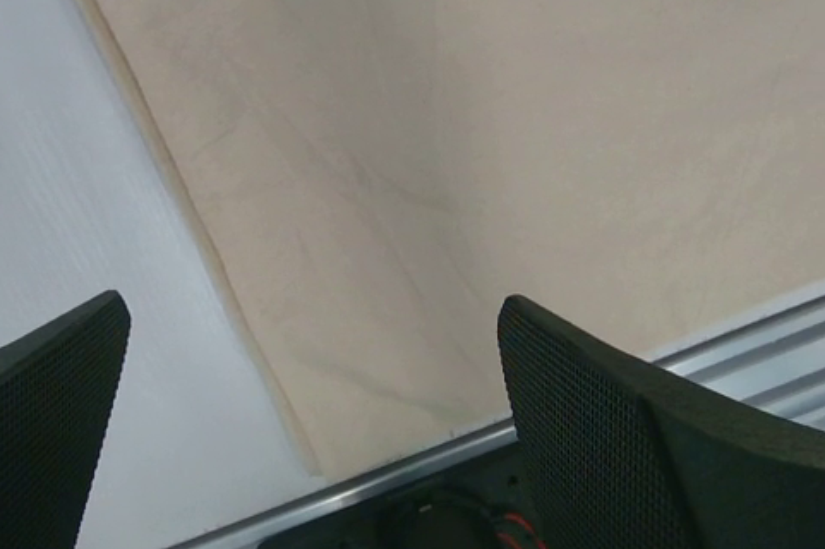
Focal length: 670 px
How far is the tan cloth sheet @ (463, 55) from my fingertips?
Looks like 0.202 m.
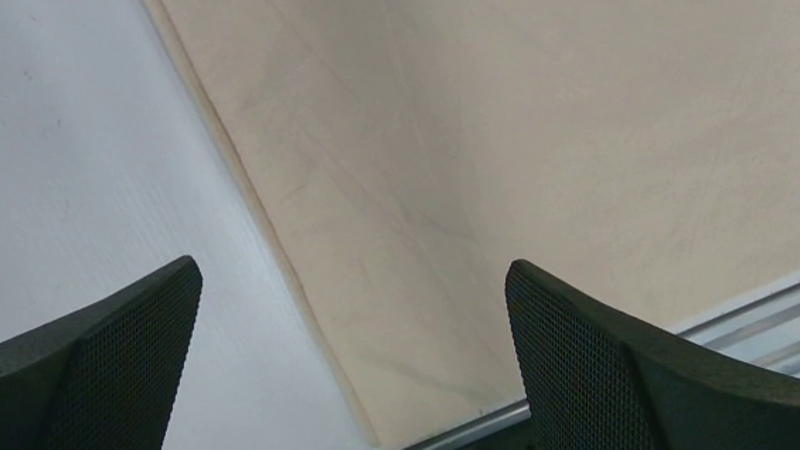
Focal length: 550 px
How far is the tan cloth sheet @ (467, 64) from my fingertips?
Looks like 0.218 m.
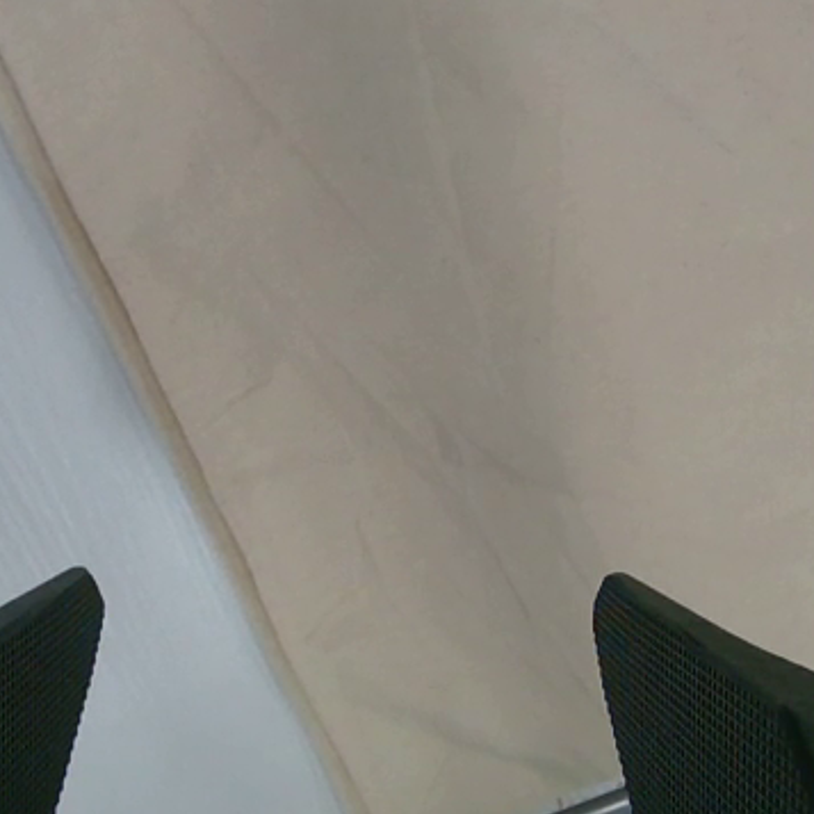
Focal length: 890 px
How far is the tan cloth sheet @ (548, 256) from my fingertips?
Looks like 0.177 m.
